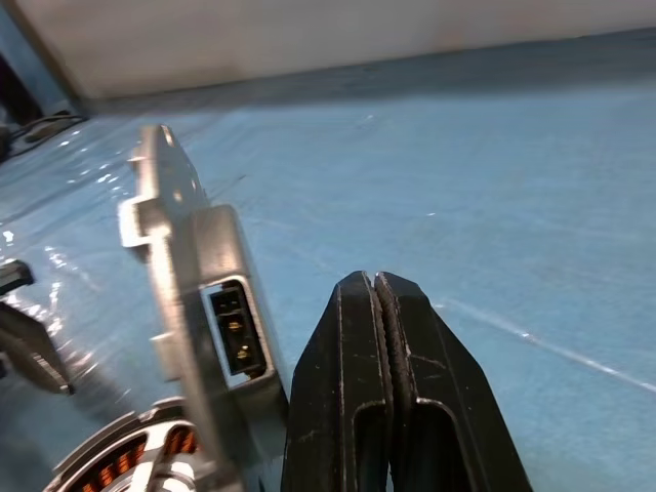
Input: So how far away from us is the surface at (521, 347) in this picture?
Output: 15.9 centimeters
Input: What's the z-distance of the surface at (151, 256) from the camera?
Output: 8.0 centimeters
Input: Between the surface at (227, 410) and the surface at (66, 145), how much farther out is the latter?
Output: 71.5 centimeters
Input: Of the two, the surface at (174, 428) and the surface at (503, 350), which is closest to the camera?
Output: the surface at (174, 428)
